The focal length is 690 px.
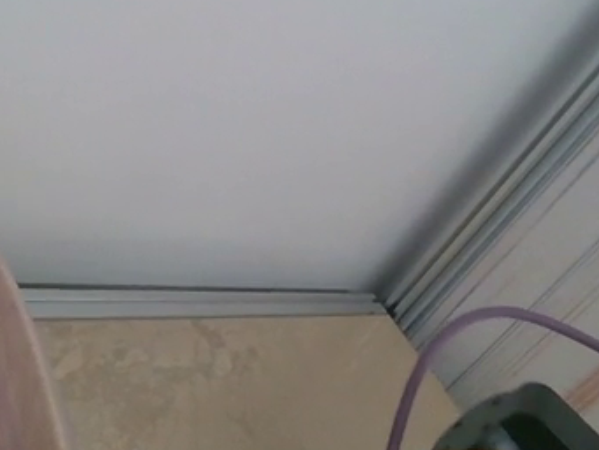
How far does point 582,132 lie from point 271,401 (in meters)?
0.511

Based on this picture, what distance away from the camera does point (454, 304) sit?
100.6 cm

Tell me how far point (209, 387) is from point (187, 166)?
9.23 inches

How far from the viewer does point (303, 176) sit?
84.3 centimetres

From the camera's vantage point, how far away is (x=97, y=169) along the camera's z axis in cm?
67.3

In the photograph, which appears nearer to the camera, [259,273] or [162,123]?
[162,123]

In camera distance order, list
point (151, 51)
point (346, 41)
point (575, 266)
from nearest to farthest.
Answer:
point (151, 51) → point (346, 41) → point (575, 266)

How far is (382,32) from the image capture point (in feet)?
2.429

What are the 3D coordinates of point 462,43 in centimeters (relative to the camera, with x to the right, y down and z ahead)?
(18.4, -20.8, 81.8)

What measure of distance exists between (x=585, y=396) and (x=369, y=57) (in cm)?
48.6

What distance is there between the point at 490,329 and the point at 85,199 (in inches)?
22.68

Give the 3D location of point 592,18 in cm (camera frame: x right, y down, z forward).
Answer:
(35.6, -25.3, 89.4)

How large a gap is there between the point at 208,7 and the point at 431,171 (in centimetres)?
46.2

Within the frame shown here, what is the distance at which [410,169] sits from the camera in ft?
3.092

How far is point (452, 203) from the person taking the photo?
1.011 metres

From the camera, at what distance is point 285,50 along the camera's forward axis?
0.690 metres

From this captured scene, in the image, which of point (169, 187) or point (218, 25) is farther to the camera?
point (169, 187)

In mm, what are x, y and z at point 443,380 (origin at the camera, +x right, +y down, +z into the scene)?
(202, 222, 1007)

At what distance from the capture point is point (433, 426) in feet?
2.797

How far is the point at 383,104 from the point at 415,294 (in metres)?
0.335

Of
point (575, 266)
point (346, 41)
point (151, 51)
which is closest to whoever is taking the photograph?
point (151, 51)

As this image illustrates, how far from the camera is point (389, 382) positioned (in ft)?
2.859

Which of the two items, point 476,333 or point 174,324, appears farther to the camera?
point 476,333
